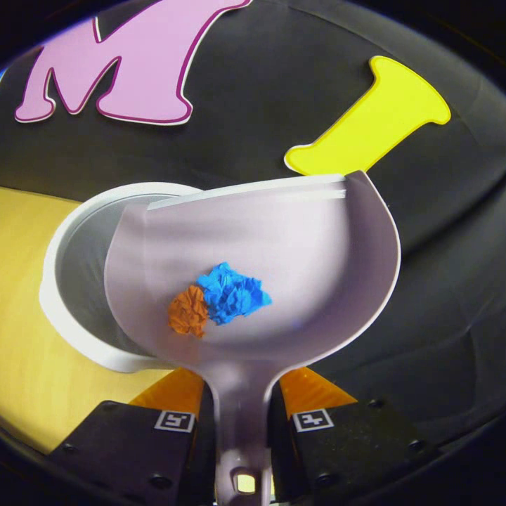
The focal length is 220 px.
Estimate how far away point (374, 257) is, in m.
0.130
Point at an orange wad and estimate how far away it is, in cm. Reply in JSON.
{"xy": [187, 310], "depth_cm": 16.3}
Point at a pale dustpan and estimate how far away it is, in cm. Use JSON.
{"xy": [292, 239], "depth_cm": 16.7}
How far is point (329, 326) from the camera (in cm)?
13.1
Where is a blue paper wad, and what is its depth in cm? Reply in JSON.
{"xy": [230, 294], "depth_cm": 16.2}
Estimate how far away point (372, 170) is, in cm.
28.3
